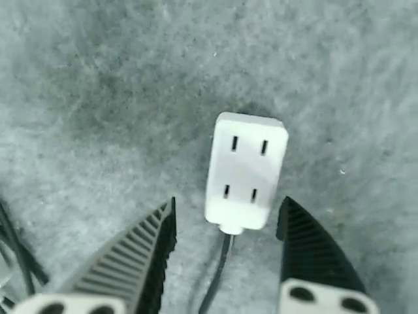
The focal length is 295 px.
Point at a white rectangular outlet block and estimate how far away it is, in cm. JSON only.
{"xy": [245, 172], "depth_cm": 12.0}
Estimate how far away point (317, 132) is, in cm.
12.8
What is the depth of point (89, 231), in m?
0.152
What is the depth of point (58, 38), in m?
0.118
